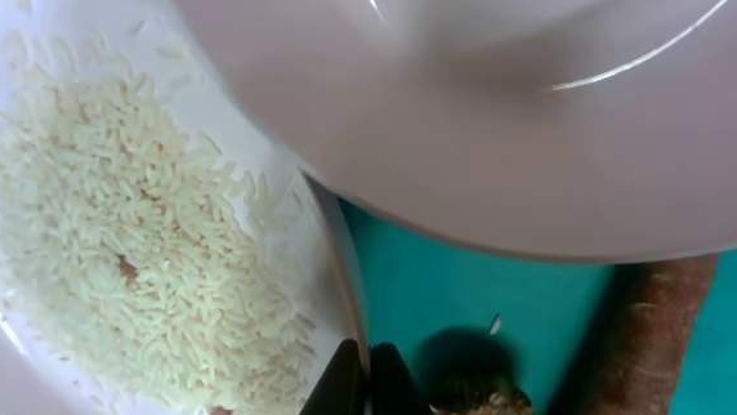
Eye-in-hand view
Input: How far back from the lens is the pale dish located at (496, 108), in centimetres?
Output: ~9.4 cm
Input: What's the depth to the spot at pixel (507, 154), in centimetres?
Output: ~8.1 cm
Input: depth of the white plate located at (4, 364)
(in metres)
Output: ~0.136 m
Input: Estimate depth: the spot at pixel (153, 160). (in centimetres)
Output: ~11.8 cm
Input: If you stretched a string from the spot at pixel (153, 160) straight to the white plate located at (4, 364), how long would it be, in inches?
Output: ~3.5 in
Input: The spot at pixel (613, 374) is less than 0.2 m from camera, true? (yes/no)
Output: yes
